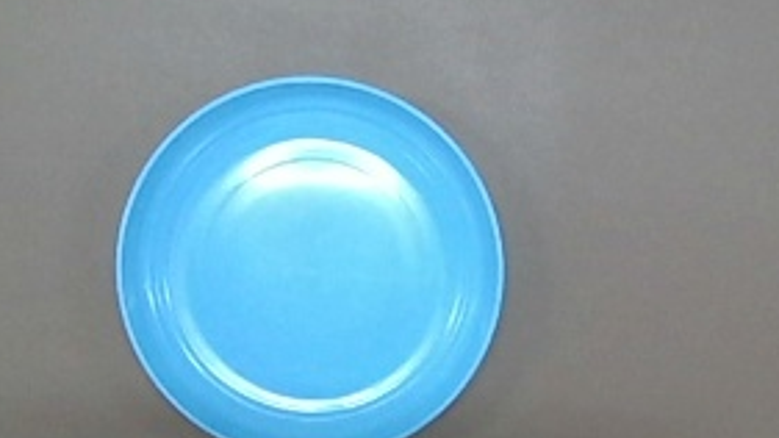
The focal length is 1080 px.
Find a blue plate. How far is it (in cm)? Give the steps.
Position in the image: (309, 248)
Endpoints: (117, 270), (503, 270)
Apparent size = 503 - 117 = 386 px
Physical size ≈ 19.7 cm
Depth = focal length × physical size / apparent size = 1080 × 19.7 / 386 = 55.1 cm
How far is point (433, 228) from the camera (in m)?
0.56
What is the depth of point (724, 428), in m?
0.59
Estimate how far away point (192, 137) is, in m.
0.55
